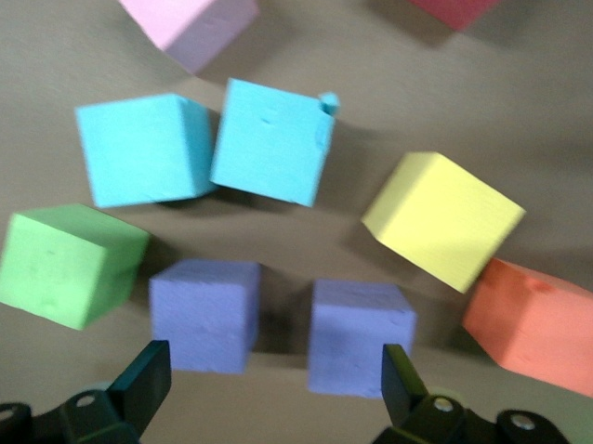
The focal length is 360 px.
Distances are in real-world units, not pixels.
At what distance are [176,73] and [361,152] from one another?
0.471 feet

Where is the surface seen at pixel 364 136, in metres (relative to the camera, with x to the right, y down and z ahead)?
(0.049, -0.062, 0.258)

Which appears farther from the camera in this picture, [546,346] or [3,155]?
[3,155]

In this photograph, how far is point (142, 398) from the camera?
0.124 m

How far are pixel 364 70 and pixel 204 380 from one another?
270 millimetres

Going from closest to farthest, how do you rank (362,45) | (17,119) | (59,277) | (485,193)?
(485,193), (59,277), (362,45), (17,119)

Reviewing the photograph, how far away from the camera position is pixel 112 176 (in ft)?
0.699

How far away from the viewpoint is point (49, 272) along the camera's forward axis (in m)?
0.225

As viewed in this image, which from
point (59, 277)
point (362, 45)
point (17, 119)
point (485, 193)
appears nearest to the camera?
point (485, 193)

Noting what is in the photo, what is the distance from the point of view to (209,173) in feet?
0.808

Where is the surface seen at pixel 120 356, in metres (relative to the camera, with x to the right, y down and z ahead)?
(-0.145, 0.111, 0.295)

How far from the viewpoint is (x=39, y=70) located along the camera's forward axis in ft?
0.856

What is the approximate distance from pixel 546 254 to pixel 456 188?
4.94 inches

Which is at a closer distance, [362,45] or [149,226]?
[362,45]

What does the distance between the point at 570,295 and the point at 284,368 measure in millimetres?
204

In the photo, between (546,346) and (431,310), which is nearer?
(546,346)

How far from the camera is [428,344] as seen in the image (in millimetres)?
281

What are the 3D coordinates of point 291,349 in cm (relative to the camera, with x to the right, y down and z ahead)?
(-0.4, 10.2, 28.7)

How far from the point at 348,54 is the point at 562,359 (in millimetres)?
240

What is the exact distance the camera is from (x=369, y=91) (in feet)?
0.828

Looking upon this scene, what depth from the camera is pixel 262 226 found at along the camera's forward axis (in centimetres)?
27.2

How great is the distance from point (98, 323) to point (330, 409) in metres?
0.202

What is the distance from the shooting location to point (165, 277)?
226 mm
